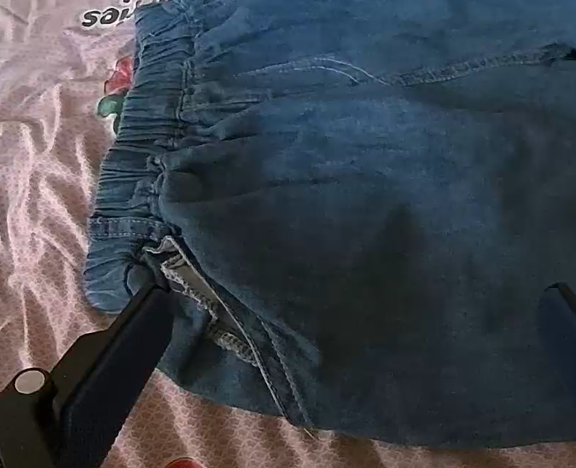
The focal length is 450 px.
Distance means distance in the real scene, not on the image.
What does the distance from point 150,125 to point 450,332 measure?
16.7 centimetres

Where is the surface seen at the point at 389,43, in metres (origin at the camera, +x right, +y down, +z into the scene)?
(0.056, -0.106, 0.228)

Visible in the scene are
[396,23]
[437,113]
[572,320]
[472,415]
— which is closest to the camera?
[572,320]

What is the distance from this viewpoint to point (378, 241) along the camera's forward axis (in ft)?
0.573

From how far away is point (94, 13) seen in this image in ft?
1.010

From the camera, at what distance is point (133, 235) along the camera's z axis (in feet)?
0.606

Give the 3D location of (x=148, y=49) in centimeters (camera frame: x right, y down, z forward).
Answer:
(-9.0, -11.0, 25.1)

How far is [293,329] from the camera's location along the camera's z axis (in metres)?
0.154

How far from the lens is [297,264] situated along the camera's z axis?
16.7 cm

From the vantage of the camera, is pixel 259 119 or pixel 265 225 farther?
pixel 259 119

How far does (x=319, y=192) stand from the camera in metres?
0.186

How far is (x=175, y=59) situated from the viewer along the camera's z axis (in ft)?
0.790

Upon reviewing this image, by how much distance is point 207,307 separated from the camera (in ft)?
0.542

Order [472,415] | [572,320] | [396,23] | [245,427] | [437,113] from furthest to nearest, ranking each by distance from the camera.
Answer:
[396,23], [437,113], [245,427], [472,415], [572,320]

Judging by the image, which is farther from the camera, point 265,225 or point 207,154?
point 207,154

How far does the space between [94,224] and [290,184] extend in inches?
3.62

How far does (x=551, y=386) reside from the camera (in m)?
0.140

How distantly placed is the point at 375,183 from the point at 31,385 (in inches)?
6.01

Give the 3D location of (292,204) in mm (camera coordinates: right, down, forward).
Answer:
(2, -12, 181)

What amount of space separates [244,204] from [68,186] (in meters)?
0.110

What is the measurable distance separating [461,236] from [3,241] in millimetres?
242

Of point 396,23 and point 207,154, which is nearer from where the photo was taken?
point 207,154

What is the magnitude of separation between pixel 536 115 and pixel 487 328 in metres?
0.109
